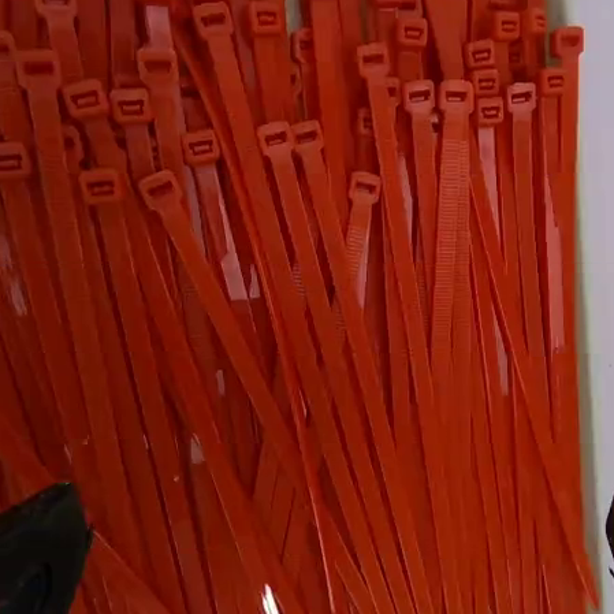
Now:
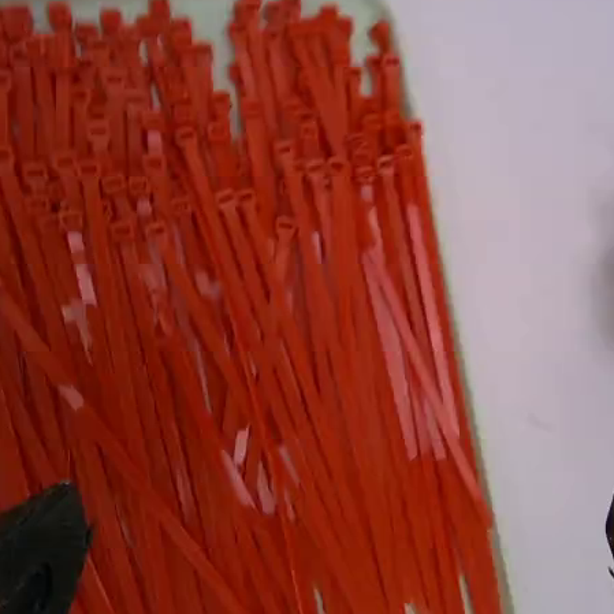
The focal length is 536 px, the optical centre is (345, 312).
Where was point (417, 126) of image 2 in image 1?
[574, 38]
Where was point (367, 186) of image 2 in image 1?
[488, 129]
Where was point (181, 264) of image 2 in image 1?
[198, 245]
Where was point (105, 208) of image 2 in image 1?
[71, 144]
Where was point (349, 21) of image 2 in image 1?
out of view
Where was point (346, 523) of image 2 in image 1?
[416, 610]
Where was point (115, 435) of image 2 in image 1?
[90, 511]
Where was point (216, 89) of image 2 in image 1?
out of view
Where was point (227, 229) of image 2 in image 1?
[275, 188]
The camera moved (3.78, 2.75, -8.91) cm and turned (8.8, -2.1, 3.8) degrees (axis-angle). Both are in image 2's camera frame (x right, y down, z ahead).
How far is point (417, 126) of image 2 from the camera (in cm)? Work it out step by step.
In image 1: (574, 38)
Lens distortion: small
Corrected for the turn = (574, 38) rotated by (-8.8, 2.1, -3.8) degrees = (567, 118)
Shift in x = 567 - 417 = 150 px
Pixels from centre = 567 - 345 = 222 px
Depth = (focal length * move right - pixels from centre * move ahead) / shift = (536 * 3.78 - 222 * (-8.91)) / 150 = (2026.08 - (-1978.02)) / 150 = 4004.1 / 150 = 26.7 cm
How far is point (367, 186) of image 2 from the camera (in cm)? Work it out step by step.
In image 1: (488, 129)
Lens distortion: small
Corrected for the turn = (488, 129) rotated by (-8.8, 2.1, -3.8) degrees = (494, 206)
Shift in x = 494 - 367 = 127 px
Pixels from centre = 494 - 345 = 149 px
Depth = (focal length * move right - pixels from centre * move ahead) / shift = (536 * 3.78 - 149 * (-8.91)) / 127 = (2026.08 - (-1327.59)) / 127 = 3353.67 / 127 = 26.4 cm
